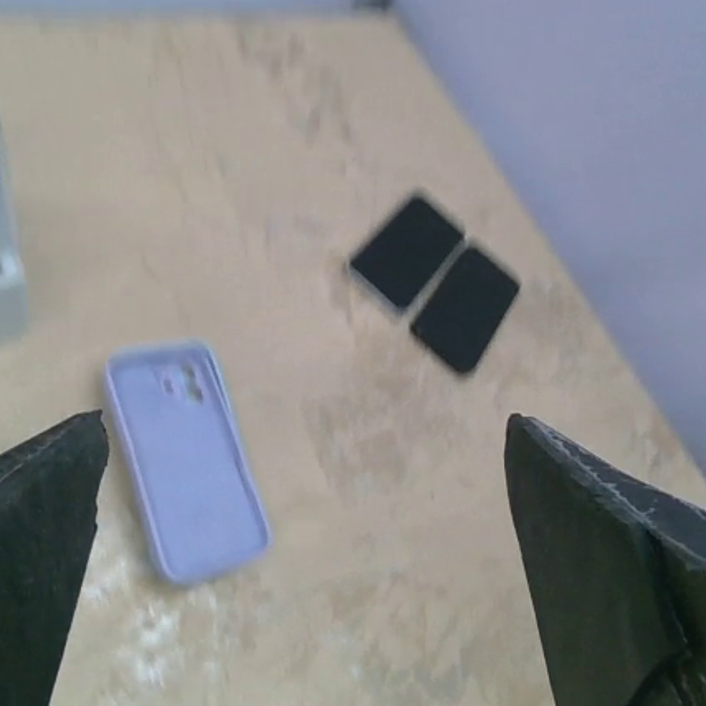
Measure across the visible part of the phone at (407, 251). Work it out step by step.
Physical size ≈ 6.6 cm
Endpoints: (381, 228), (434, 275)
Size in pixels = √((434 − 381)² + (275 − 228)²) = 71 px
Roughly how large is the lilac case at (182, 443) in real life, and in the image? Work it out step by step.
Physical size ≈ 15.9 cm
Endpoints: (155, 346), (219, 574)
Size in pixels = √((219 − 155)² + (574 − 346)²) = 237 px
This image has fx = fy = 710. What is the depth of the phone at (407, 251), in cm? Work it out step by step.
Distance = focal length × physical size ÷ size in pixels = 710 × 6.6 ÷ 71 = 66.0 cm
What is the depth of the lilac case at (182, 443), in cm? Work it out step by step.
Distance = focal length × physical size ÷ size in pixels = 710 × 15.9 ÷ 237 = 47.6 cm
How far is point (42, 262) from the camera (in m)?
0.497
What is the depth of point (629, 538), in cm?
8.7
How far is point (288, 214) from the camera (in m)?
0.629
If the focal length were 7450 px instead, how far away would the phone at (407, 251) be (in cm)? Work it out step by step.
Distance = focal length × physical size ÷ size in pixels = 7450 × 6.6 ÷ 71 = 692.5 cm
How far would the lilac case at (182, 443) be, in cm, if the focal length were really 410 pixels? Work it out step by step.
Distance = focal length × physical size ÷ size in pixels = 410 × 15.9 ÷ 237 = 27.5 cm
